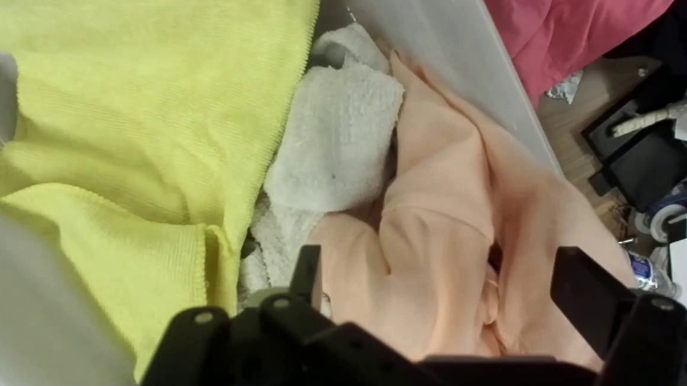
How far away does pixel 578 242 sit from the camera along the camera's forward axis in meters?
0.168

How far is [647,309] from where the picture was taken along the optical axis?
0.357ft

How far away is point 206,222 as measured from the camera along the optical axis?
25.1cm

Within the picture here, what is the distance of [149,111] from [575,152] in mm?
527

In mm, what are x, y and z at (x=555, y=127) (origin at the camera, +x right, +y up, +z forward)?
(275, 85, 558)

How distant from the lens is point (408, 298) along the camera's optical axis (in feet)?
0.589

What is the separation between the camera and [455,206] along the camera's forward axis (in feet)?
0.599

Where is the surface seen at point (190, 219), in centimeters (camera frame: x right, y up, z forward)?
(-8.8, -1.5, 25.2)

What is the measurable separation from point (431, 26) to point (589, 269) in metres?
0.121

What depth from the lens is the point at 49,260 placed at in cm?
24.3

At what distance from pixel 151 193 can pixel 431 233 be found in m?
0.167

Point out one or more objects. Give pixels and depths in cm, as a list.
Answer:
- peach cloth [438, 228]: 18.2 cm
- whitish cloth [337, 134]: 20.4 cm
- yellow cloth [155, 105]: 24.2 cm

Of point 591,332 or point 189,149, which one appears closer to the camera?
point 591,332

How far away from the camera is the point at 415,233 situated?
0.183 metres

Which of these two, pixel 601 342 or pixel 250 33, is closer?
pixel 601 342

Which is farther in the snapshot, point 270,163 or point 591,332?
point 270,163

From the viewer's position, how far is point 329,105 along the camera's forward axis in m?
0.203

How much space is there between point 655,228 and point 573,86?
242 mm
